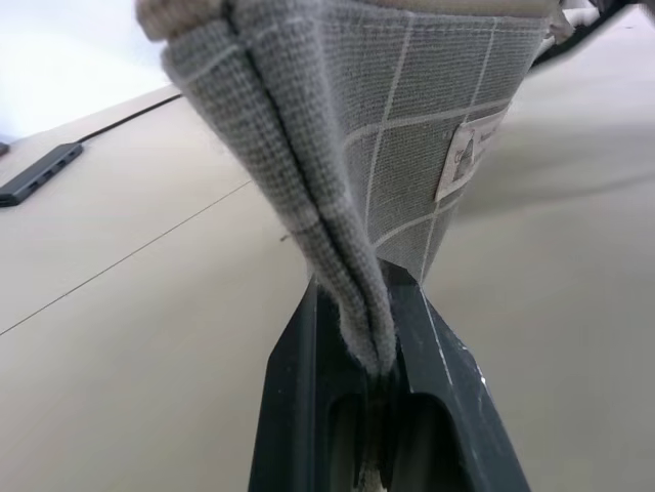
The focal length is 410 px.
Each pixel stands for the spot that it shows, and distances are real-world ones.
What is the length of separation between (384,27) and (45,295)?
23.8cm

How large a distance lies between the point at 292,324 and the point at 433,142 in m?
0.07

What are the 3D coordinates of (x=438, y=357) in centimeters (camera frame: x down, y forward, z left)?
(1.7, 6.0, -1.7)

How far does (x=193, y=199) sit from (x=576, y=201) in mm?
240

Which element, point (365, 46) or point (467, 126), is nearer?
point (365, 46)

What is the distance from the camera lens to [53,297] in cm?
22.2

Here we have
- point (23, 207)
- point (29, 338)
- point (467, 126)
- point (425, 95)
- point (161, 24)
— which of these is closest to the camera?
point (161, 24)

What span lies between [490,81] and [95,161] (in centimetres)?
39.9

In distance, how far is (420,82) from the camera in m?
0.09

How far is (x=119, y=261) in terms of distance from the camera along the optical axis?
0.789ft

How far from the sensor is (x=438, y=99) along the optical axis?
97mm

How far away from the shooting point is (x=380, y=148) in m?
0.09

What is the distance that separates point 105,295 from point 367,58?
0.658ft

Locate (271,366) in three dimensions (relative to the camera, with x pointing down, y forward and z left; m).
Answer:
(0.018, 0.062, 0.008)

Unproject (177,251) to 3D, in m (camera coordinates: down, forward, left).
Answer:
(0.003, 0.238, 0.087)

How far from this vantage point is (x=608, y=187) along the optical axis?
8.55 inches

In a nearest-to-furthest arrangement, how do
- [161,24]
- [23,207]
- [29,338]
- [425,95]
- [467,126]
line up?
[161,24]
[425,95]
[467,126]
[29,338]
[23,207]

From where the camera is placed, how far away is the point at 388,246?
11.5cm

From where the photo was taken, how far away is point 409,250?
12.6cm

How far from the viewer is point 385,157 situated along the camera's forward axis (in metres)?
0.09

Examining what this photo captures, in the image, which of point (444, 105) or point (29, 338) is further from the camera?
point (29, 338)

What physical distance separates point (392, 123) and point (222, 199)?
210mm

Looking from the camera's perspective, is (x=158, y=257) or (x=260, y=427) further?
(x=158, y=257)
